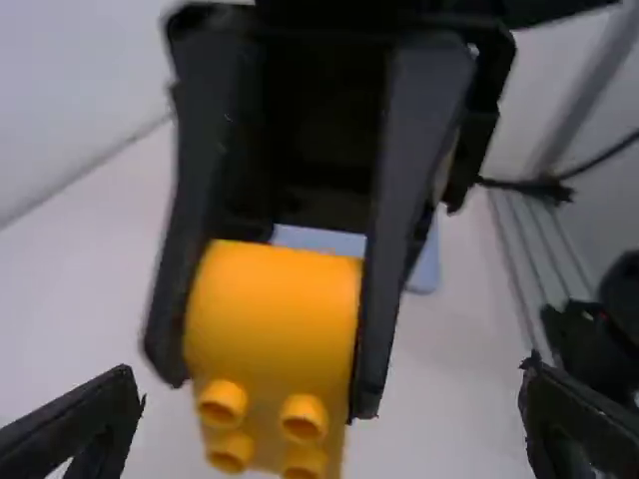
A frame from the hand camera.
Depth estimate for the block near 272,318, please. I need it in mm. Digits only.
73
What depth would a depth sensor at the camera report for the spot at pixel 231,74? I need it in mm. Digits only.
92
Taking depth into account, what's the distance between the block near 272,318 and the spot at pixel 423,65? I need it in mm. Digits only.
67
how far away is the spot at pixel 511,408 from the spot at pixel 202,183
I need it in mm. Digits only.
457
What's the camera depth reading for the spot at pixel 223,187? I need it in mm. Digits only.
89
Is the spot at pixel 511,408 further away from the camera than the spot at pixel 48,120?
No.
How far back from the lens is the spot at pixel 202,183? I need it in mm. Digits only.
82
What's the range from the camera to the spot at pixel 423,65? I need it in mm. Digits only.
90
